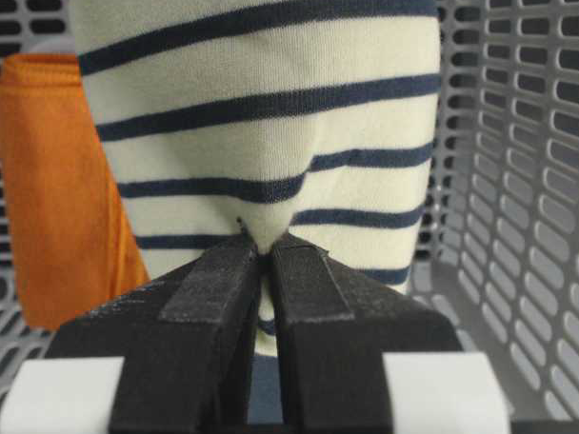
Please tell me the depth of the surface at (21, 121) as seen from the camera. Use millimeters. Estimated at 327 millimeters.
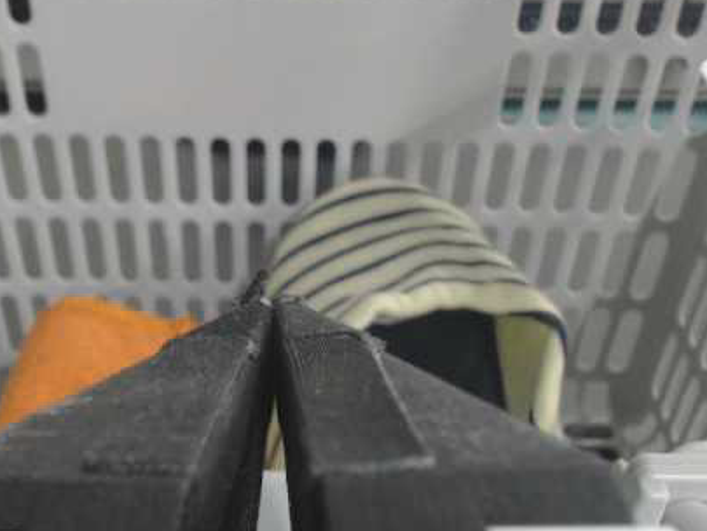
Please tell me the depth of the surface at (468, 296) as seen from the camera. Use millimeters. Estimated at 411 millimeters.
